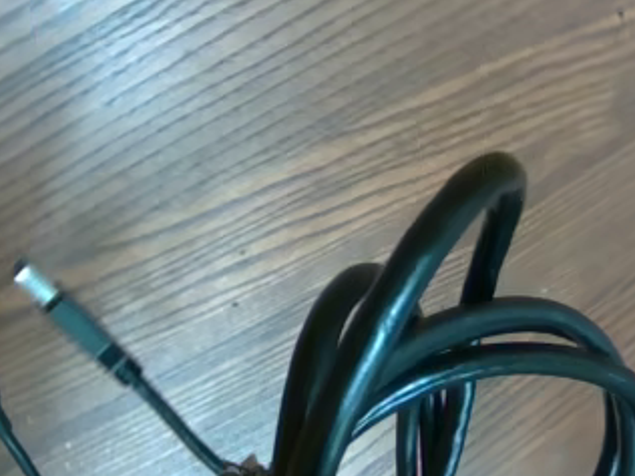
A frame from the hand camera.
Ranking the point at (513,390) and the point at (73,306) by depth, the farther comes out as the point at (513,390).
The 3D distance between the point at (145,99) and the point at (513,390) comes to 28 centimeters.
The range from the camera to the point at (374,33) is 34 centimeters.
The point at (149,384) sits 32 centimeters from the camera.
From where the picture was taken, the point at (51,254) is about 30 centimeters away.
